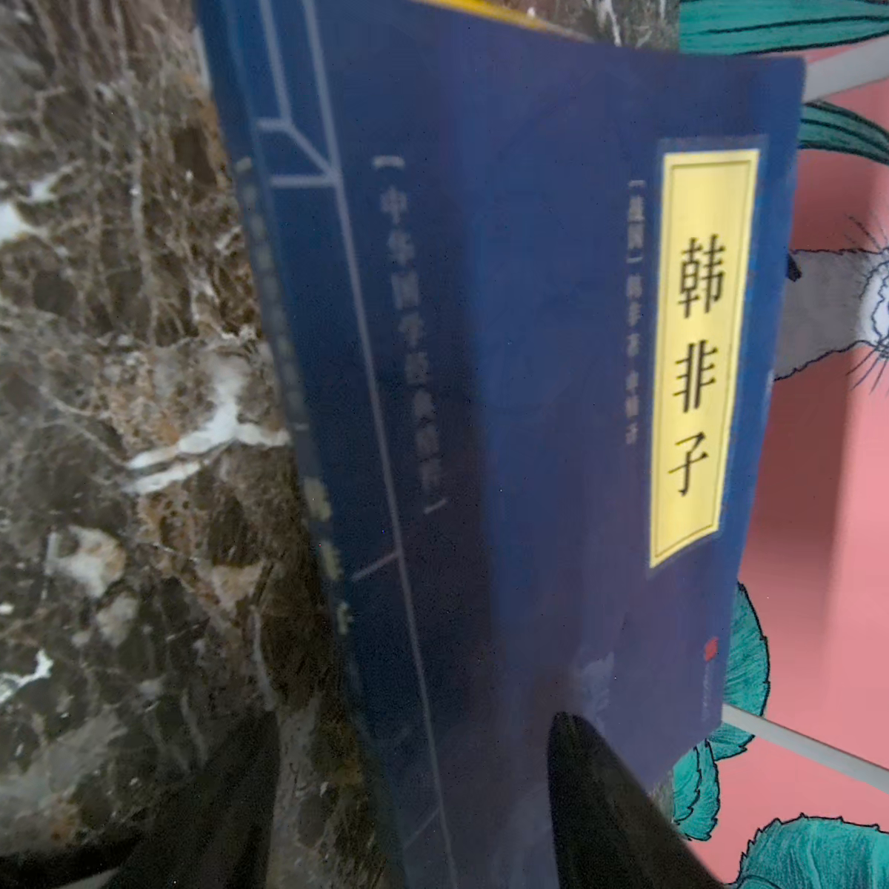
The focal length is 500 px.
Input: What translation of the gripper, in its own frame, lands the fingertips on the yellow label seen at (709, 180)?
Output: 0.070 m to the right, 0.090 m up, 0.065 m forward.
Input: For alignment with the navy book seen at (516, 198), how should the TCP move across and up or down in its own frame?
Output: 0.020 m to the right, 0.087 m up.
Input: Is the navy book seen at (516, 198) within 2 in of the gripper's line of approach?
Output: No.
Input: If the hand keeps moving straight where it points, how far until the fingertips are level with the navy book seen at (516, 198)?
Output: 0.033 m.
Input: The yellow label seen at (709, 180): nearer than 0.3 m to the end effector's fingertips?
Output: Yes.
